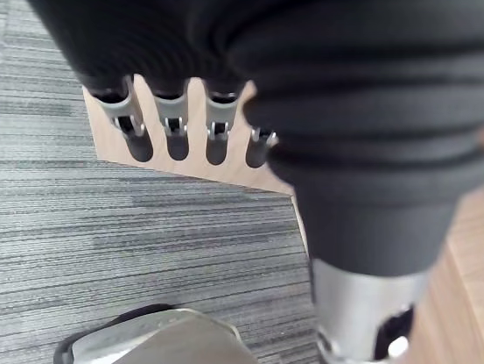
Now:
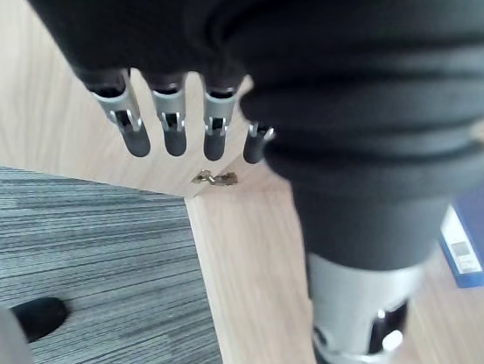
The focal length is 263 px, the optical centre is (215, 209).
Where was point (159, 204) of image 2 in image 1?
[265, 204]
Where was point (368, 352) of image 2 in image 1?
on the gripper
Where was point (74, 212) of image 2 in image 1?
[184, 211]
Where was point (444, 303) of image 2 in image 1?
out of view
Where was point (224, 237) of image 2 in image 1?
hidden
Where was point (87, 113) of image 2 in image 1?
hidden
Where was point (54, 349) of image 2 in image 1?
hidden
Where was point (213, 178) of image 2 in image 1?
hidden
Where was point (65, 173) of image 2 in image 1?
[179, 170]
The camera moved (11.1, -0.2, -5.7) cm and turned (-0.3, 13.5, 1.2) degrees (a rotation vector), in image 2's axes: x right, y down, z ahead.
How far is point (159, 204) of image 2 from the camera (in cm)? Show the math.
Match in image 1: (265, 204)
Lens distortion: small
With the camera's turn undone = (265, 204) rotated by (0.3, -13.5, -1.2) degrees = (202, 202)
Parallax in x = 202 - 159 = 43 px
Pixels from centre = 202 - 215 = -13 px
Depth = (focal length * move right - pixels from centre * move ahead) / parallax = (263 * 11.1 - (-13) * (-5.7)) / 43 = (2919.3 - 74.1) / 43 = 2845.2 / 43 = 66.2 cm
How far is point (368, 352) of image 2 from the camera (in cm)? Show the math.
Match in image 1: it moves with the camera, so can't triangulate
Depth by eye ≈ 6.7 cm
